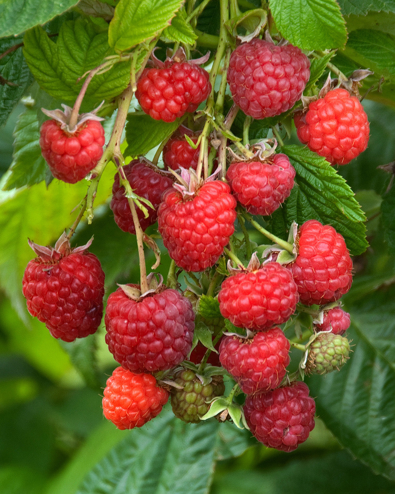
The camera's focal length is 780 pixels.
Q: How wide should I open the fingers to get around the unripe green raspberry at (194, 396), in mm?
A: The unripe green raspberry at (194, 396): about 14 mm.
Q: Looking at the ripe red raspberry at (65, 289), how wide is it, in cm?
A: Maybe 2.0 cm.
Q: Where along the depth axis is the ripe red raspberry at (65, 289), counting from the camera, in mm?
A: Depth: 192 mm.
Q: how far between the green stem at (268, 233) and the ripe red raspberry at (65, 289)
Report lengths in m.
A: Best guess: 0.052 m.
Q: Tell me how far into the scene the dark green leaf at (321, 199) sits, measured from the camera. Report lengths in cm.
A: About 19.9 cm.
